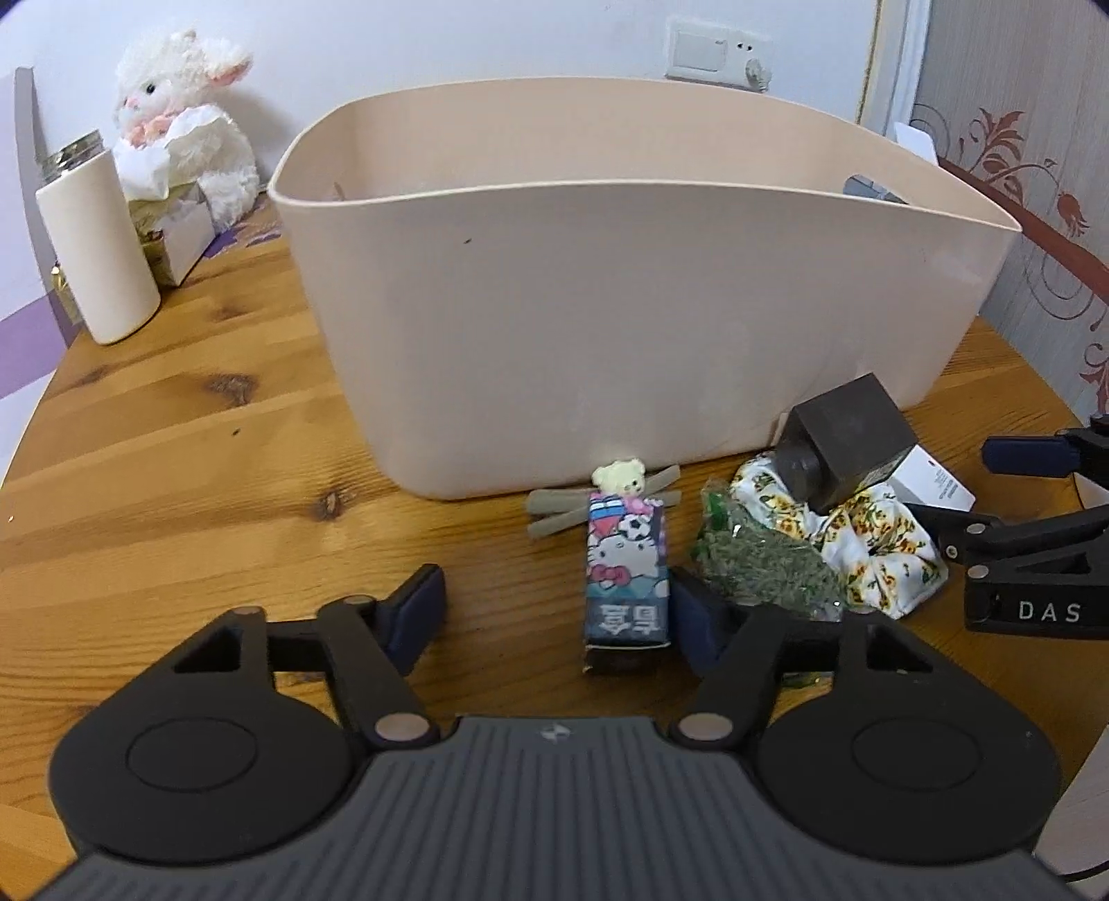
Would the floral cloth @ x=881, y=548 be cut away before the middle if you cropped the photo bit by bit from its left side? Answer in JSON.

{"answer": "no"}

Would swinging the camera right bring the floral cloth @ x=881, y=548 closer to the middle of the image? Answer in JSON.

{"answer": "yes"}

